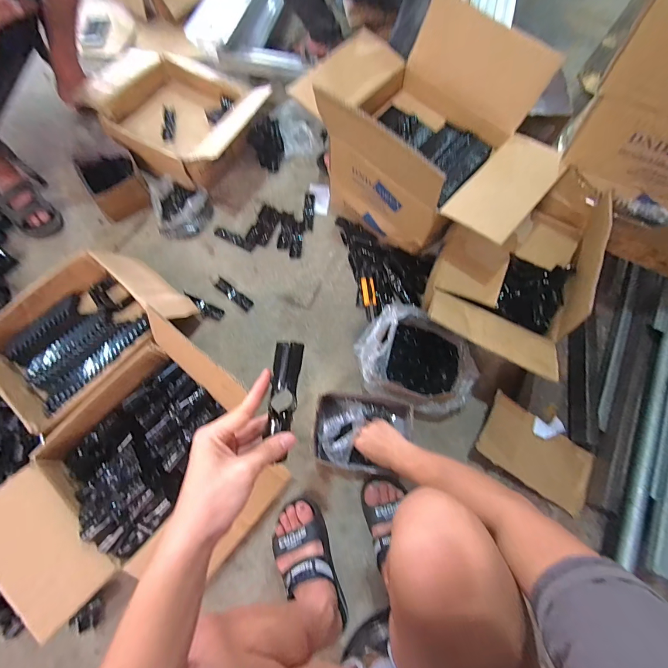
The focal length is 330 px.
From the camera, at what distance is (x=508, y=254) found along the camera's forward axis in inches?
29.78

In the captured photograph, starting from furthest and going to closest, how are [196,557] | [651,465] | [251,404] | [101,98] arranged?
[101,98] → [651,465] → [251,404] → [196,557]

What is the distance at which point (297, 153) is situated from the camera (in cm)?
102.8

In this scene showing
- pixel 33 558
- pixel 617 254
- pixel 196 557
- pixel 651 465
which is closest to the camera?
pixel 196 557

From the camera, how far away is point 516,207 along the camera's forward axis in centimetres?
65.0

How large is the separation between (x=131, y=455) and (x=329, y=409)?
413 millimetres

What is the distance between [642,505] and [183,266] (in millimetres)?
1204

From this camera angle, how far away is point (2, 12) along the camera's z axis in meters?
0.645

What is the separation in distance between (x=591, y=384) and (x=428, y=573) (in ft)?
2.241

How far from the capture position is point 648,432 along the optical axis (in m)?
0.721

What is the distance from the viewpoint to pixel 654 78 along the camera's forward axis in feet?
1.646

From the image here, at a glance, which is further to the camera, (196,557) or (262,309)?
(262,309)

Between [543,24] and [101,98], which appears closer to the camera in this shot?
[101,98]

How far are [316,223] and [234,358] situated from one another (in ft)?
1.466

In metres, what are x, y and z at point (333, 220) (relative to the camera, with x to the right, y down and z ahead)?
(-0.003, -0.329, 0.967)

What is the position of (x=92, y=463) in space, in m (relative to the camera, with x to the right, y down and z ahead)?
(-0.495, 0.266, 0.682)

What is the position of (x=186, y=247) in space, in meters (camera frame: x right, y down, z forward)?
(-0.417, -0.245, 0.943)

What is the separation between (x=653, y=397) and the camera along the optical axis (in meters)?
0.748

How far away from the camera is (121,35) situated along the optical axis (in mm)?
1227

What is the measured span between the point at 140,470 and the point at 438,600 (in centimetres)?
54.9

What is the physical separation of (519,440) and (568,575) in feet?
1.503

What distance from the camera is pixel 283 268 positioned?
0.920 m

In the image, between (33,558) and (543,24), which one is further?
(543,24)
